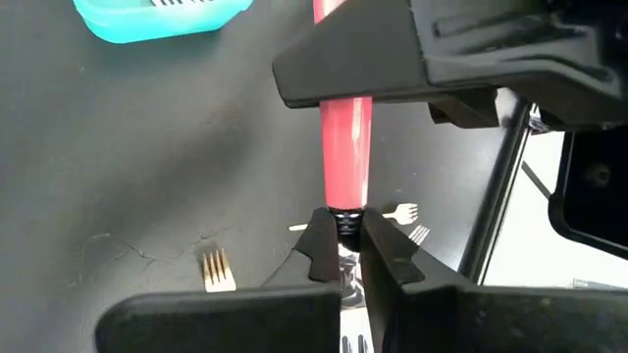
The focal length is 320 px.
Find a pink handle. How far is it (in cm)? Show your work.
Location: (345, 113)
Edges: (323, 153), (369, 153)
Apparent size = 369 - 323 = 46 px
Real size ≈ 1.4 cm
Distance from the camera = focal length * real size / apparent size = 320 * 1.4 / 46 = 9.7 cm
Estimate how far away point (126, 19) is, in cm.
20.6
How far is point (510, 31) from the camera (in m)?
0.074
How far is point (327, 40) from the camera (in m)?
0.079
